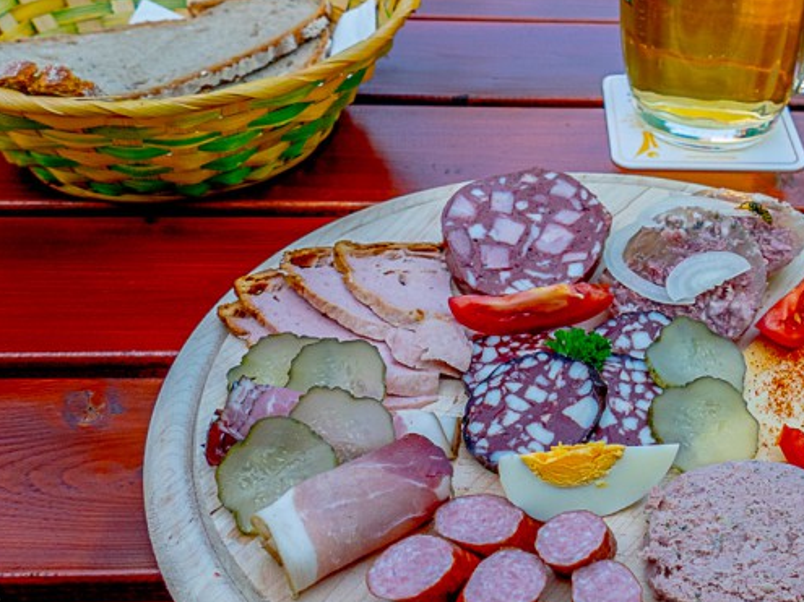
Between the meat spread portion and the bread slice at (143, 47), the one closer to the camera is the meat spread portion.
